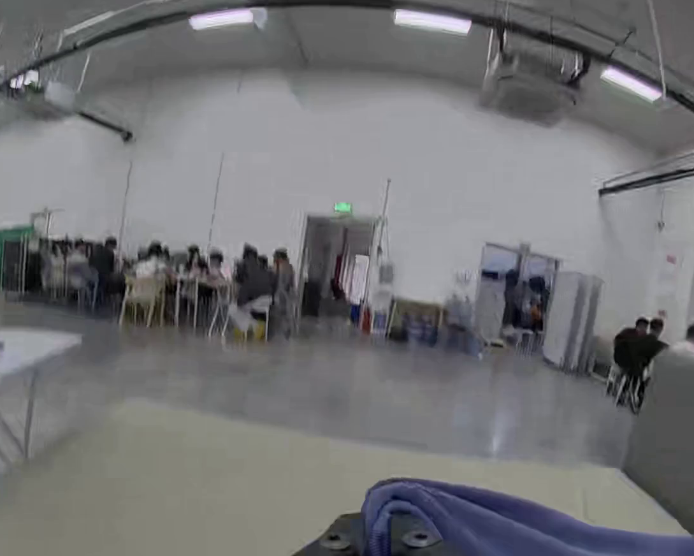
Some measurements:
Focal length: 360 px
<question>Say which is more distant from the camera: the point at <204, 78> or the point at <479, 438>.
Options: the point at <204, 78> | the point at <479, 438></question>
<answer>the point at <204, 78></answer>
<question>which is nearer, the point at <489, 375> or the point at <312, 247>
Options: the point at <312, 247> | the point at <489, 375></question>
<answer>the point at <489, 375></answer>
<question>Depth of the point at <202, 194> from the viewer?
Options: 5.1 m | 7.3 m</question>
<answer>7.3 m</answer>
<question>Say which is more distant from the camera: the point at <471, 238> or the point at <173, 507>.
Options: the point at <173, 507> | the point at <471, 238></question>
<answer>the point at <471, 238></answer>
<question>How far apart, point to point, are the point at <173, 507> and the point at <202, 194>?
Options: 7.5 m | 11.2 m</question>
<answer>7.5 m</answer>
